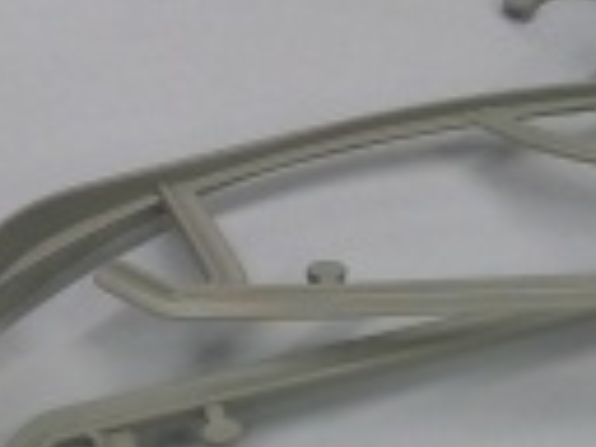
How far off is the surface at x=142, y=384 from whoever took this picture?
(1) 0.263 m (2) 1.070 m (3) 2.156 m (4) 0.531 m
(1) 0.263 m
Tell me how far into the scene the surface at x=76, y=30 sits, measured from the camera.
(1) 0.361 m (2) 0.563 m
(1) 0.361 m
Need depth of the surface at x=589, y=20 from the camera.
(1) 1.268 m (2) 0.707 m (3) 0.394 m
(3) 0.394 m
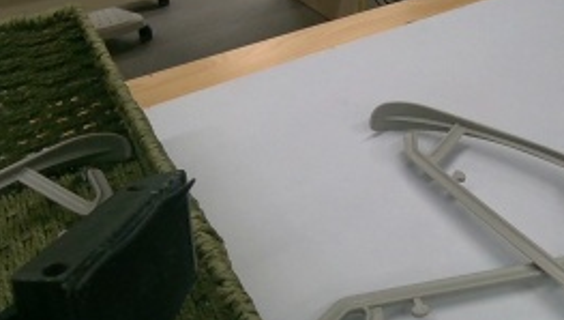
How far off is the surface at x=254, y=1 from whoever took this picture?
(1) 1.193 m (2) 3.790 m (3) 2.127 m
(3) 2.127 m
Tell me how far into the scene the surface at x=200, y=95 sits, measured from the camera.
(1) 0.700 m (2) 0.450 m (3) 1.088 m
(2) 0.450 m
Need depth of the surface at x=84, y=61 from the camera.
(1) 0.336 m (2) 0.181 m (3) 0.626 m
(1) 0.336 m
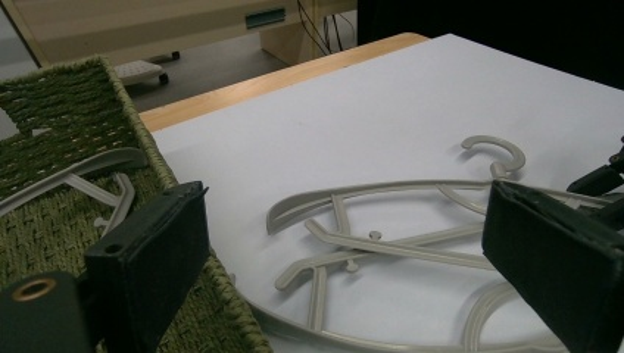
How far off is the surface at x=465, y=121 from whoever took this picture?
(1) 1.662 m (2) 0.833 m (3) 0.418 m (4) 3.315 m
(3) 0.418 m
Tell me how far into the scene the surface at x=55, y=234 sits, measured from the camera.
(1) 0.760 m (2) 0.275 m (3) 0.165 m (4) 0.457 m
(2) 0.275 m
Need depth of the surface at x=295, y=281 from the camera.
(1) 0.249 m (2) 0.169 m
(1) 0.249 m
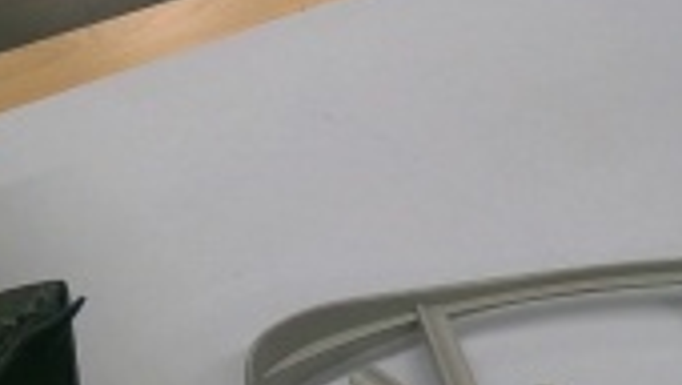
How far off is the surface at x=623, y=378 from whoever took this picture?
(1) 0.287 m (2) 0.182 m (3) 0.115 m
(1) 0.287 m
Tell me how far into the scene the surface at x=282, y=78 sits, measured from the camera.
(1) 0.244 m (2) 0.445 m
(2) 0.445 m
Need depth of the surface at x=318, y=2 from the camera.
(1) 0.277 m (2) 0.548 m (3) 1.082 m
(2) 0.548 m
